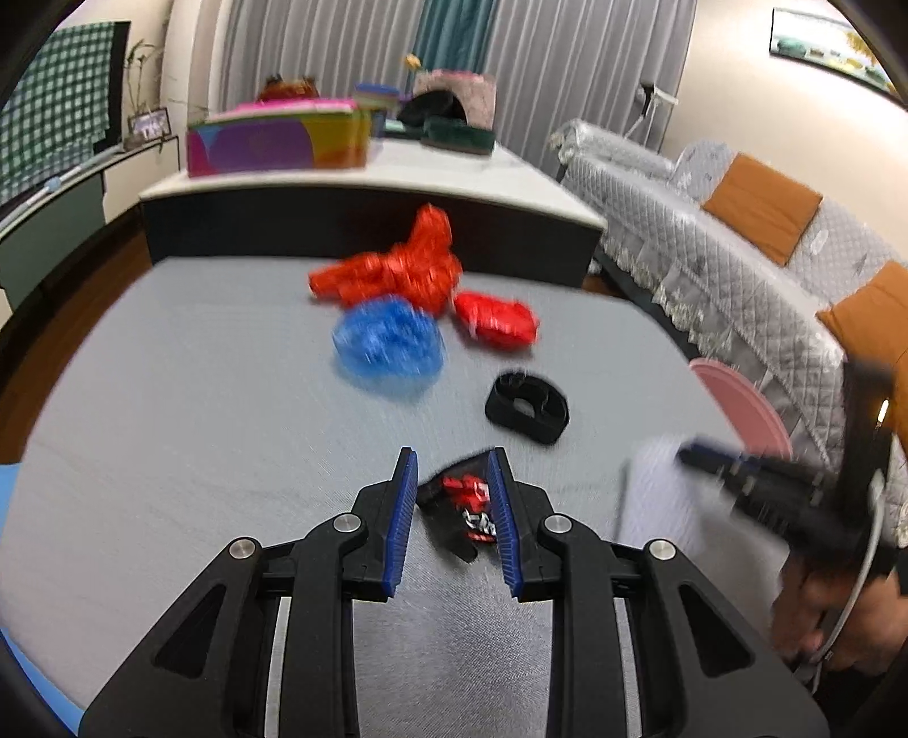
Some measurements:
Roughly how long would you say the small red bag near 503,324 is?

7.4 cm

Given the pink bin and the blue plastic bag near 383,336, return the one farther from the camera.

the pink bin

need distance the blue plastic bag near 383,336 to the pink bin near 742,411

58.7 cm

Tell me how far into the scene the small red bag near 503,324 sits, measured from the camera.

29.4 cm

